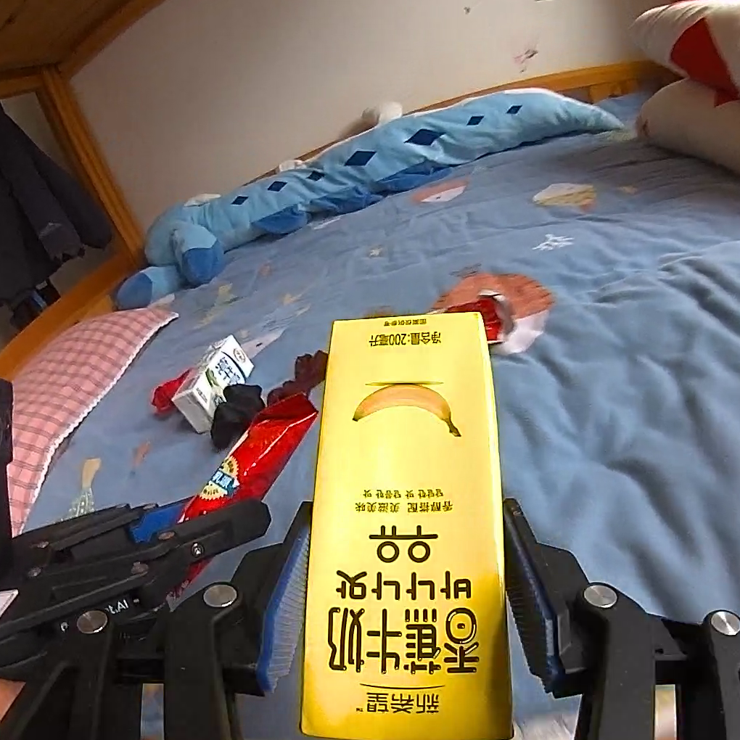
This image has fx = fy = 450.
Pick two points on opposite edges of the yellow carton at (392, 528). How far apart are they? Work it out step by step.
Actual size ≈ 4.6 cm
Edge pixels: (312, 528), (501, 528)
Size in the image = 501 − 312 = 189 px
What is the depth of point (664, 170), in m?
0.610
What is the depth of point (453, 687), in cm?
8.4
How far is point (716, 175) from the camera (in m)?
0.526
